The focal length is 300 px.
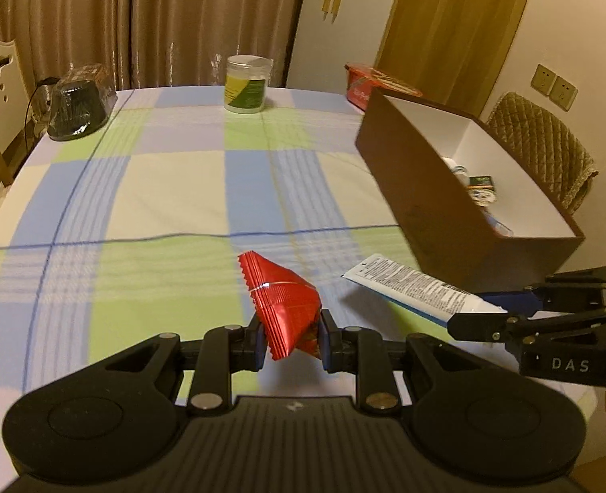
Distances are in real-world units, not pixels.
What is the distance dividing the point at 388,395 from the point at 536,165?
93.3cm

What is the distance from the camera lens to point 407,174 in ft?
1.177

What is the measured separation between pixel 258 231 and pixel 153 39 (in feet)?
4.536

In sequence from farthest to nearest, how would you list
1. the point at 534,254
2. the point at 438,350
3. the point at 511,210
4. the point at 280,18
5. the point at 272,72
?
the point at 272,72 > the point at 280,18 > the point at 511,210 > the point at 534,254 > the point at 438,350

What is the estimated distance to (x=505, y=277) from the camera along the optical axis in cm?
28.4

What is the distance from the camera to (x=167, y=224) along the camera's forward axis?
0.309 m

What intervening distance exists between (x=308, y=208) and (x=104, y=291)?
0.256 metres

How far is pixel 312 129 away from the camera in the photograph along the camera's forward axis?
0.517 meters

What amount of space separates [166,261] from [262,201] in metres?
0.142

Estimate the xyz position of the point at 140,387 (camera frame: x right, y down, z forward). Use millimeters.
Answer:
(-39, 34, 59)

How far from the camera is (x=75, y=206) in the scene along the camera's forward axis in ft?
0.964

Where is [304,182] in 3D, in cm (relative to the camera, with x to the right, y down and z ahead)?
(0.2, -8.7, 40.6)

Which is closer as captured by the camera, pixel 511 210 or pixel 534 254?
pixel 534 254

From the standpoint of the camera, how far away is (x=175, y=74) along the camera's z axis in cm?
121.9

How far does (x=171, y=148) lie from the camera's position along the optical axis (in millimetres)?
401

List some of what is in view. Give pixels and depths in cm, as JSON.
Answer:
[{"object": "red packet", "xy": [285, 304], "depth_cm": 12.9}]

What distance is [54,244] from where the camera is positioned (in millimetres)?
253

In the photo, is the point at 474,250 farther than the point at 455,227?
No
